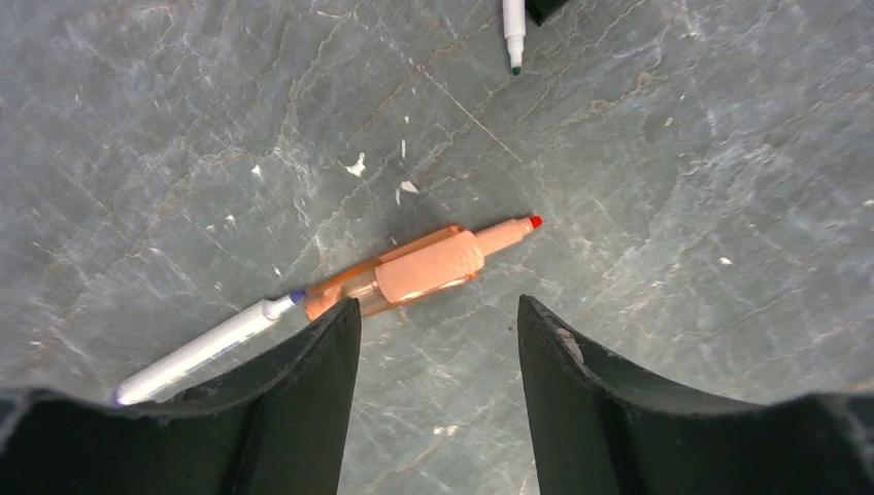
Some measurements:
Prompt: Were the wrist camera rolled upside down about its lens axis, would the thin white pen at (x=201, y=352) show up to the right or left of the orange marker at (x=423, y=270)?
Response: right

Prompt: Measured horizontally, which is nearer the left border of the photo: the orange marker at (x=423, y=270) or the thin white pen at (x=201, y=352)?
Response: the thin white pen

